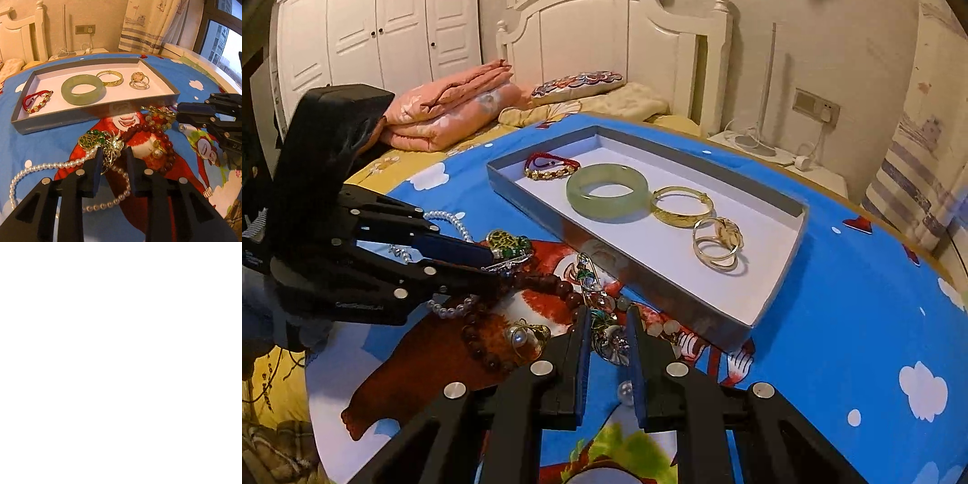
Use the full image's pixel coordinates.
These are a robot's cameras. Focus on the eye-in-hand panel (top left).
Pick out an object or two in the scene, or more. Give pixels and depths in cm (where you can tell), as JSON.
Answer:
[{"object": "blue cartoon cloth", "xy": [3, 141]}, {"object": "grey tray", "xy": [55, 121], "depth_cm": 13.7}, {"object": "curtain", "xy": [148, 26], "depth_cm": 58.7}, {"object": "red cord bracelet", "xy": [38, 101]}, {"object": "jade bangle", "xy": [83, 89]}, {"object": "gold beaded chain", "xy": [159, 111]}]

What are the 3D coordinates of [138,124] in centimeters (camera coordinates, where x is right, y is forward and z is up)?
(2.5, 16.1, -0.4)

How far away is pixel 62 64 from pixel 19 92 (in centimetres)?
12.9

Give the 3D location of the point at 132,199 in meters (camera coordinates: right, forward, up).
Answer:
(0.013, 0.104, -0.085)

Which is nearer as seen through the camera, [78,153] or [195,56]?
[78,153]

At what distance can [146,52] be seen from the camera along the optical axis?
706 millimetres

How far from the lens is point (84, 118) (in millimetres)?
155

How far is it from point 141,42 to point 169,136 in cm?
79.3

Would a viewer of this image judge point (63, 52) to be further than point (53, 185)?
Yes

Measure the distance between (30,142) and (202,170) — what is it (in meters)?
0.261

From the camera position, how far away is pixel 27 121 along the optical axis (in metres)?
0.115

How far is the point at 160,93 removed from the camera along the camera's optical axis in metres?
0.238

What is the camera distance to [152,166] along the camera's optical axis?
0.423 ft

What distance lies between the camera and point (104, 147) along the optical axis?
129mm

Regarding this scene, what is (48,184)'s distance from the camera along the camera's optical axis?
5.7 centimetres

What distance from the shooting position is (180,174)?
12.7 cm

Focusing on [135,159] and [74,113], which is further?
[74,113]

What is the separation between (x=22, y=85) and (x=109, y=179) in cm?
29.8
